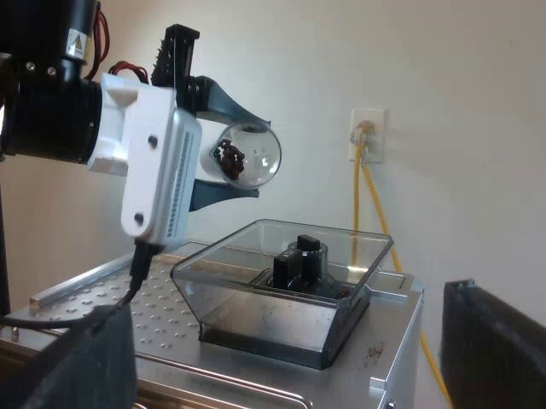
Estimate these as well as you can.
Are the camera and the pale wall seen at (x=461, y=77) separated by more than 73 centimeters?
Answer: Yes.
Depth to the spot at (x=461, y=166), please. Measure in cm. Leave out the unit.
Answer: 115
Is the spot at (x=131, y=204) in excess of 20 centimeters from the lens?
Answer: Yes.
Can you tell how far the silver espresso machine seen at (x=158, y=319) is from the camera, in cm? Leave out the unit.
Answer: 42
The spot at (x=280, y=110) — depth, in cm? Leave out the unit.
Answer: 126
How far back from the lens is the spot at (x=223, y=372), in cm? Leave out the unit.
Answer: 34
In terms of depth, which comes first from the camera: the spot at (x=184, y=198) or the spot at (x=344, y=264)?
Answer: spot at (x=184, y=198)
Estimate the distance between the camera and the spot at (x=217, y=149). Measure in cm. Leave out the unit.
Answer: 40
